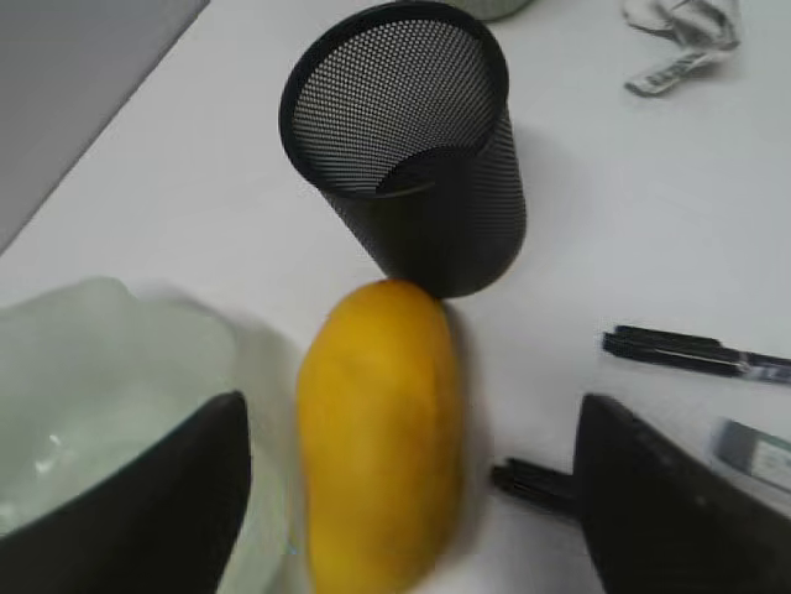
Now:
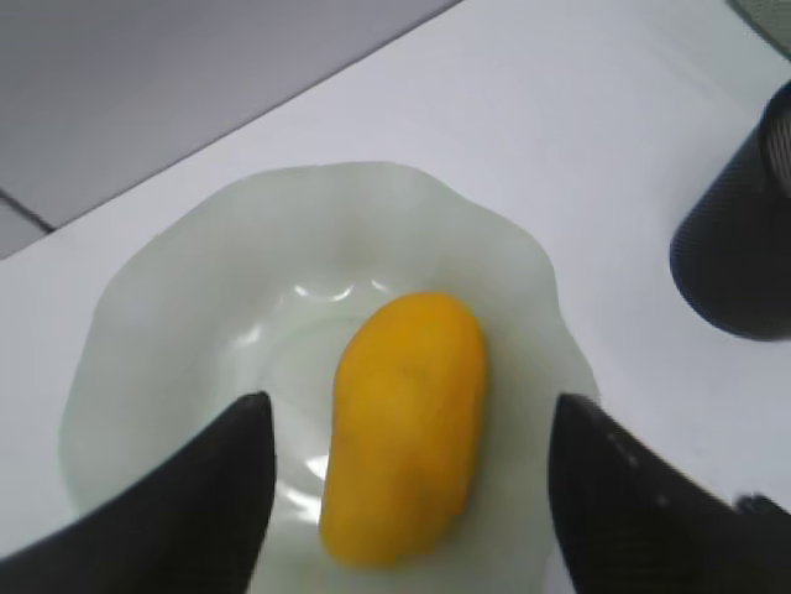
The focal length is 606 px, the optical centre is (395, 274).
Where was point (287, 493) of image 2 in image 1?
out of view
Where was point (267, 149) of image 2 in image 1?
out of view
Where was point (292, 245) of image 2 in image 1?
[7, 399]
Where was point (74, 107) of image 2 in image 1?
out of view
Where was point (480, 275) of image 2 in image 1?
[167, 354]
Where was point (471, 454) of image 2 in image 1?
hidden
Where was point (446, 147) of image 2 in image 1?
[152, 233]
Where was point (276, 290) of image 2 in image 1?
[18, 446]
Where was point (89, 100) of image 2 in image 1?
out of view
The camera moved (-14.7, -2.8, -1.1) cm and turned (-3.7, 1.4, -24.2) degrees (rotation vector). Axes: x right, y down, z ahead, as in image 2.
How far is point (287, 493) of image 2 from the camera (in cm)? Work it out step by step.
In image 1: out of view, so can't triangulate
Depth by eye ~ 28.1 cm
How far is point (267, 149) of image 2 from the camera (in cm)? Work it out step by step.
In image 1: out of view, so can't triangulate
Depth by eye ~ 35.7 cm
